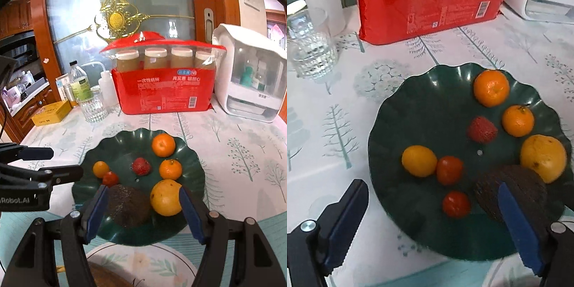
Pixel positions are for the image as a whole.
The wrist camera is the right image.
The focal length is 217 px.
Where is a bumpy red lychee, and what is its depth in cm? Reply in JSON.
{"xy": [482, 129], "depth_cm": 22.8}
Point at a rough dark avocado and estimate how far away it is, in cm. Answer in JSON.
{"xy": [490, 186], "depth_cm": 18.4}
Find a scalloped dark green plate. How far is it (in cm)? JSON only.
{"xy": [417, 100], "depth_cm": 26.6}
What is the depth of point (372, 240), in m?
0.195
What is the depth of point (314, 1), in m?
0.278
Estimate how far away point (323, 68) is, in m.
0.295
